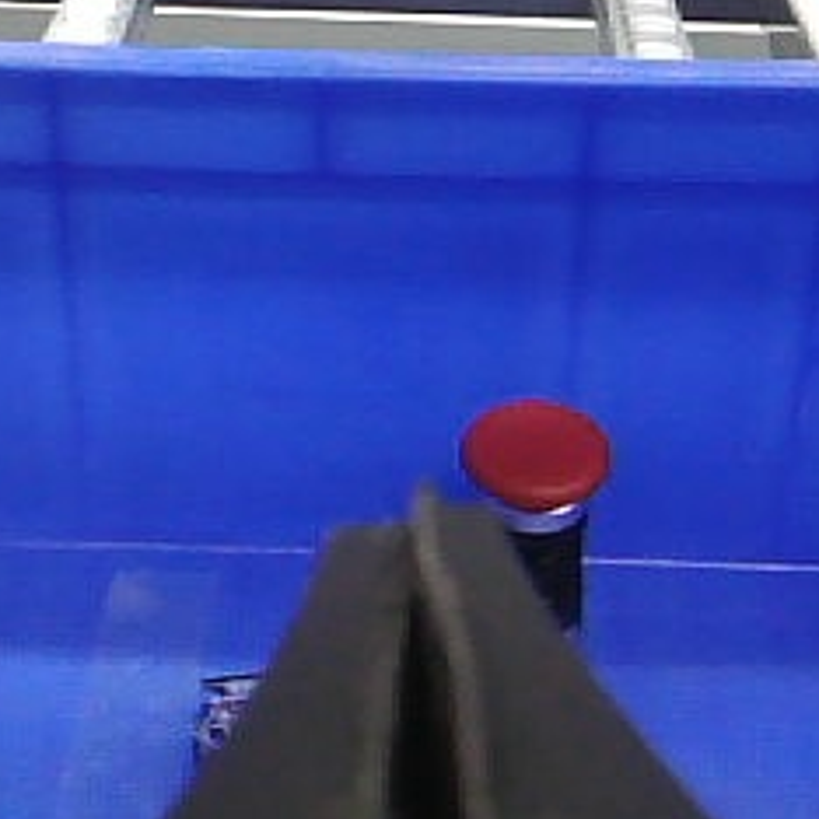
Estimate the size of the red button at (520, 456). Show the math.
Physical span ~ 3.7 cm
Edges: (463, 456), (610, 456)
Span in pixels = 610 - 463 = 147 px
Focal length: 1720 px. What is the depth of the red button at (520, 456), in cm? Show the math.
Depth = focal length * physical span / span in pixels = 1720 * 3.7 / 147 = 43.3 cm
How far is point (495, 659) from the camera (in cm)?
9.2
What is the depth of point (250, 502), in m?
0.50
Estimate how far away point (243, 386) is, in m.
0.48
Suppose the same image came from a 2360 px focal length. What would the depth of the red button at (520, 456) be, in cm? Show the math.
Depth = focal length * physical span / span in pixels = 2360 * 3.7 / 147 = 59.4 cm
